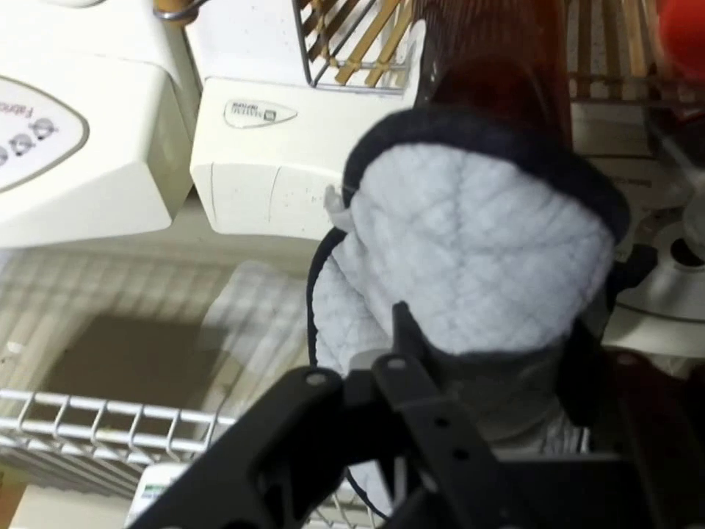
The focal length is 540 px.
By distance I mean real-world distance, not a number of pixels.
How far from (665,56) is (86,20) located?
0.435m

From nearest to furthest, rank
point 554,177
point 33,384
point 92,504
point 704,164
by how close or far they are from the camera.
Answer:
point 554,177 → point 704,164 → point 92,504 → point 33,384

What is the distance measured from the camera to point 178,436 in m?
0.373

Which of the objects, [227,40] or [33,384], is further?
[33,384]

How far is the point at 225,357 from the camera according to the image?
0.731 meters

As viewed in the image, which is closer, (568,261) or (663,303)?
(568,261)

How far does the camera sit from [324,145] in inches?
18.18

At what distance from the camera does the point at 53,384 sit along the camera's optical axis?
72.7cm

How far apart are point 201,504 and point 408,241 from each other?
8.5cm

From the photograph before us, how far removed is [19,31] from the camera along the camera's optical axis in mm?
480

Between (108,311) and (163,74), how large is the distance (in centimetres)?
41.5

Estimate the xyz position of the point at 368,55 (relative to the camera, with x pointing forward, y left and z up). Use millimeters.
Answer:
(363, -11, 140)

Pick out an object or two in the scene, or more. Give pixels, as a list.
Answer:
- bottle (499, 52)

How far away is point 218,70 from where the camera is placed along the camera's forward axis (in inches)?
18.67

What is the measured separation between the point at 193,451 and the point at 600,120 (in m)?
0.402

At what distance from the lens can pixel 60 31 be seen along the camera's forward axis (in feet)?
1.548

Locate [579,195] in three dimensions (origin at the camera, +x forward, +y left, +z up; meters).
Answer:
(0.131, -0.057, 0.017)

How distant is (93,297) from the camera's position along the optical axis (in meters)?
0.791
